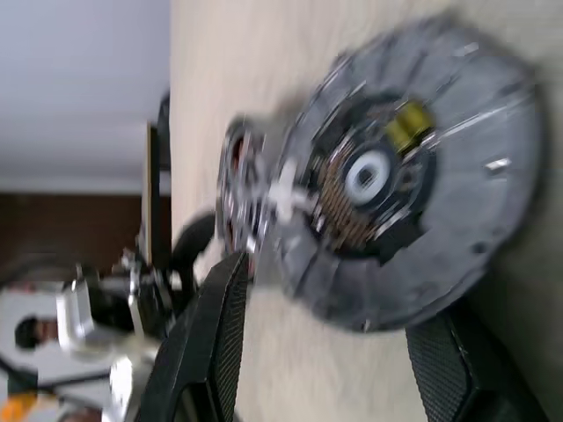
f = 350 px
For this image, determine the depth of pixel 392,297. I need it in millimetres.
74
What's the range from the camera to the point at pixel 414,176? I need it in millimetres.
83
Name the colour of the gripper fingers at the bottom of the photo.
Black
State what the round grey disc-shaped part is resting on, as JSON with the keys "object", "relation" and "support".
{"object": "round grey disc-shaped part", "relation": "on", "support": "table"}
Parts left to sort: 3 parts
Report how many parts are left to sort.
3 parts
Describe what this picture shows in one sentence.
A tilted close-up view shows a round mechanical part with exposed inner components on a pale tabletop between two dark gripper fingers, with a blurry room in the background.
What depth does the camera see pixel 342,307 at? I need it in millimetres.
88
